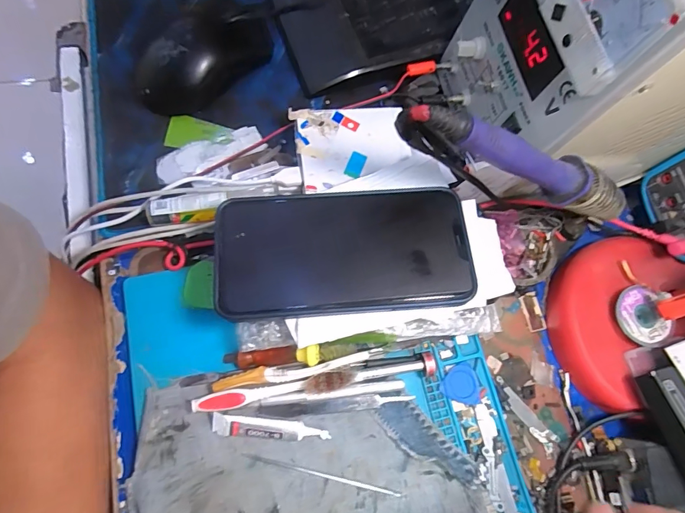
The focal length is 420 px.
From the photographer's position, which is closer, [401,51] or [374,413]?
[374,413]

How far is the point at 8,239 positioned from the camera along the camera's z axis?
0.735ft

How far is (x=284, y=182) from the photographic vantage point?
311mm

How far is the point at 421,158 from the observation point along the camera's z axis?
0.954ft

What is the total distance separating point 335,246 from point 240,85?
190mm

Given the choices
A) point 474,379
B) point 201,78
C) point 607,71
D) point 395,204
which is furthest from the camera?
point 201,78

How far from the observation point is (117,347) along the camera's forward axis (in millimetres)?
294

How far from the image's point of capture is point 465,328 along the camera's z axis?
0.962 feet

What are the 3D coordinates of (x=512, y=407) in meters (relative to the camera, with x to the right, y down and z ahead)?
(0.127, 0.113, 0.311)

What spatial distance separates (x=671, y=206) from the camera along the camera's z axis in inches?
13.24

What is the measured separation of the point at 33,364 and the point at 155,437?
0.279 feet

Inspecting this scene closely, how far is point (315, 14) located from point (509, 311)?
1.026 ft

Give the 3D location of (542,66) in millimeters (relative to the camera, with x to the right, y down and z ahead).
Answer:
(128, -122, 267)

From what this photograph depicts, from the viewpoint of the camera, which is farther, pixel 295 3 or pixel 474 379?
pixel 295 3

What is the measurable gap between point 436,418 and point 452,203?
153 mm

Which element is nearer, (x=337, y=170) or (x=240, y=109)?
(x=337, y=170)

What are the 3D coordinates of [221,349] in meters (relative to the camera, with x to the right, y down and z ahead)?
(-0.086, 0.066, 0.295)

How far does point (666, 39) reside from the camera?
0.192 m

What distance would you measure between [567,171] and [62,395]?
0.326 m

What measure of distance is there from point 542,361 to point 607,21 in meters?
0.234

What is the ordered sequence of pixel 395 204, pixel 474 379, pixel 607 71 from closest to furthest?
pixel 607 71
pixel 395 204
pixel 474 379

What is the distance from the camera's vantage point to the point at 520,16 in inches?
11.00

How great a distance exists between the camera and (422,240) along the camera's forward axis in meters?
0.266
